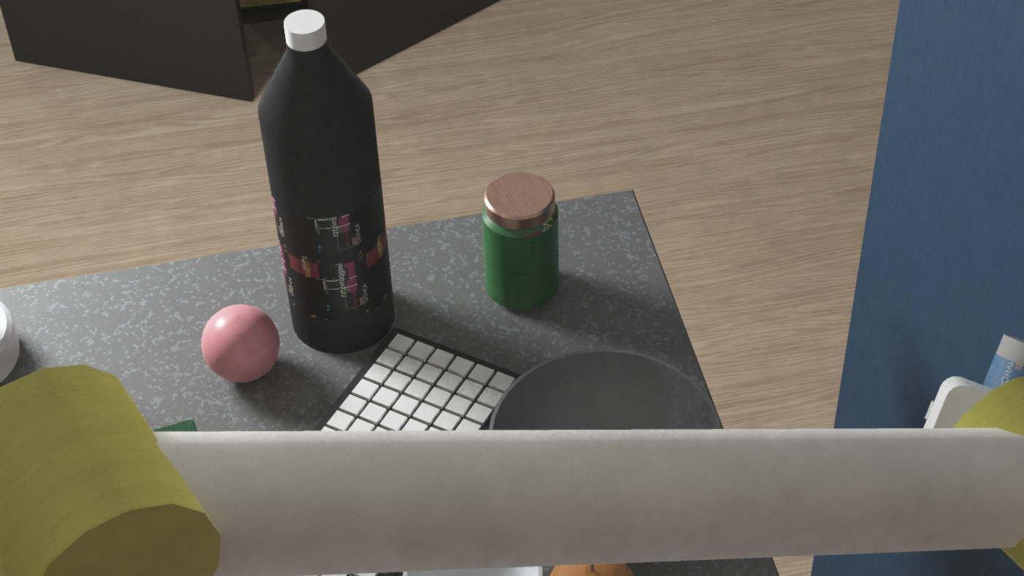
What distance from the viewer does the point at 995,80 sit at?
1380 millimetres

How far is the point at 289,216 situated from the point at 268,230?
4.606 ft

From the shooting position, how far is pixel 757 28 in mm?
3119

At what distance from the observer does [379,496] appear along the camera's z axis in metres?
0.821

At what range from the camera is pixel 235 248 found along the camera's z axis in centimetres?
275.6

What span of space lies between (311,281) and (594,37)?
175.7 cm

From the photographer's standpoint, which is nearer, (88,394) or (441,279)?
(88,394)

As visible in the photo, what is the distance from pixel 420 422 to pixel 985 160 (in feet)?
1.635

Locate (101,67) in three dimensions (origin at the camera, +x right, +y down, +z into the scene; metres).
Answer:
(-0.705, -0.378, 3.056)

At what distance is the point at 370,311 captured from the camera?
58.03 inches

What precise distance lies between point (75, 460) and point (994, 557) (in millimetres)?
1003

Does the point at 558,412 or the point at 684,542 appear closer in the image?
the point at 684,542

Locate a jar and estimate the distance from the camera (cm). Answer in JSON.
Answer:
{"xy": [521, 241], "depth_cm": 146.1}

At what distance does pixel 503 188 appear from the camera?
1.472 metres

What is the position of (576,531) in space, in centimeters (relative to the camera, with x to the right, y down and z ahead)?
(3.2, 11.8, 86.7)

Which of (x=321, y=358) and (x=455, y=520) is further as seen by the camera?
(x=321, y=358)

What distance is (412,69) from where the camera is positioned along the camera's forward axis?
3.063 m

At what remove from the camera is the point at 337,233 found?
1399 mm
